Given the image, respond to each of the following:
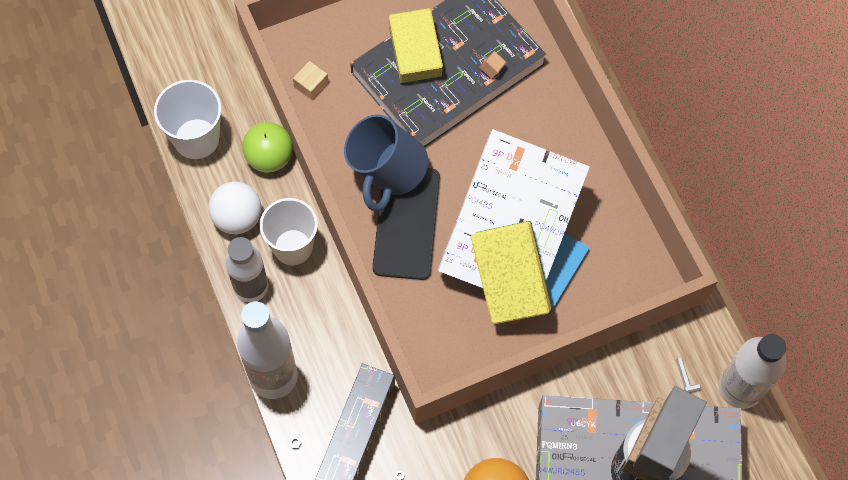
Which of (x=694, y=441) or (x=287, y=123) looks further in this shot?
(x=287, y=123)

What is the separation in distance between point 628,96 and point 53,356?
1.179 m

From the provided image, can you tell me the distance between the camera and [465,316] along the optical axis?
1780 millimetres

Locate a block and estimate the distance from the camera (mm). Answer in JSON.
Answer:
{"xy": [670, 434], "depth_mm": 1448}

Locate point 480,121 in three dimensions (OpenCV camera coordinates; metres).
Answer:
(0.075, -0.157, 1.882)

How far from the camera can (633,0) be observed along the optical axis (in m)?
2.528

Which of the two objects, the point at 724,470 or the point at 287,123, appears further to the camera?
the point at 287,123

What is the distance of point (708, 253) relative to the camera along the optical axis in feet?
8.630

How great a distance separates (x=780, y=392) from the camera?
253.2 cm

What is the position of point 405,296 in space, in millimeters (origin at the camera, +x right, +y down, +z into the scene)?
(-23, 71, 1789)

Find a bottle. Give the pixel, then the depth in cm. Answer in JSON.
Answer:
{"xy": [246, 270], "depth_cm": 169.6}

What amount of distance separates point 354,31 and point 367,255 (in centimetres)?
32.7

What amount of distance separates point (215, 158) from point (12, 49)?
1.086 metres

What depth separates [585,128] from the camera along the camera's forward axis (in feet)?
6.169

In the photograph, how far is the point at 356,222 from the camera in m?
1.825

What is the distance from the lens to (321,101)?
1890mm

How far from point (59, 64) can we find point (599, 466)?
61.22 inches

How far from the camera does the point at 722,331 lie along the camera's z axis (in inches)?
70.09
